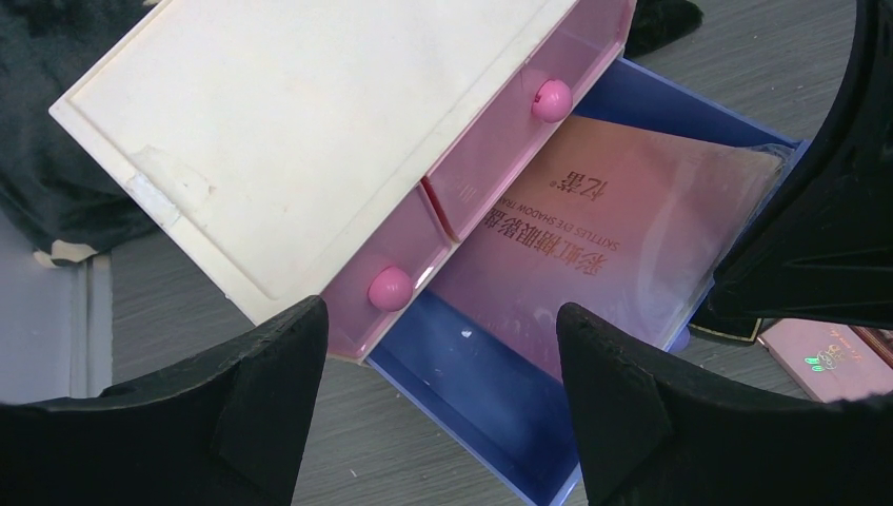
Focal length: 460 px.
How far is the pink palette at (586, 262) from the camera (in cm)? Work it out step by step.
Physical size ≈ 14.6 cm
Edges: (522, 354), (675, 137)
Size in pixels = √((675 − 522)² + (354 − 137)²) = 266 px
Distance = focal length × physical size ÷ size in pixels = 460 × 14.6 ÷ 266 = 25.2 cm
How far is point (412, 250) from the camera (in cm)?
20.1
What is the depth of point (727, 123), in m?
0.247
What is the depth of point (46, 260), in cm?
49.5
